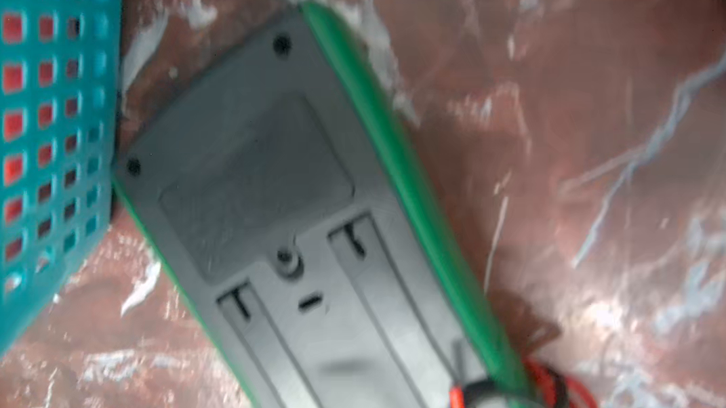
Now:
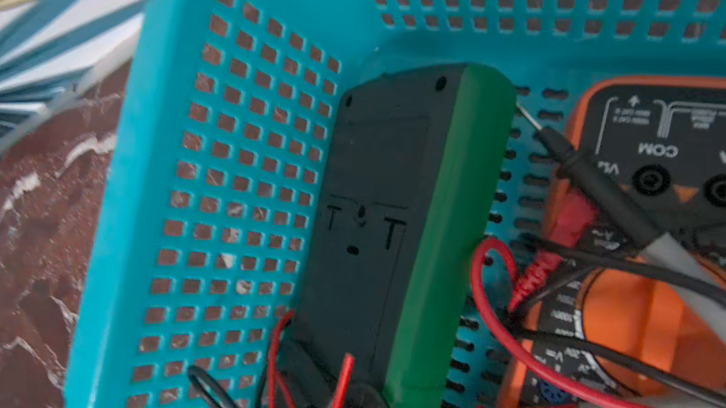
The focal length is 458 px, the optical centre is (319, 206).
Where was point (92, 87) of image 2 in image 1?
out of view
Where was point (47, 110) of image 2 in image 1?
out of view
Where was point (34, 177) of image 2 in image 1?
out of view
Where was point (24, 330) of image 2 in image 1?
out of view
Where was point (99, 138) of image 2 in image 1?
out of view
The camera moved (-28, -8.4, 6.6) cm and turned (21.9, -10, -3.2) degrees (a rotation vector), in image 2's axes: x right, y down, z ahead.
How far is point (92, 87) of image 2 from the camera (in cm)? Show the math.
Same point in image 1: out of view, so can't triangulate
Estimated depth ≈ 34.1 cm
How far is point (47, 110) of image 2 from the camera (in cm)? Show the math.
Same point in image 1: out of view, so can't triangulate
Estimated depth ≈ 37.6 cm
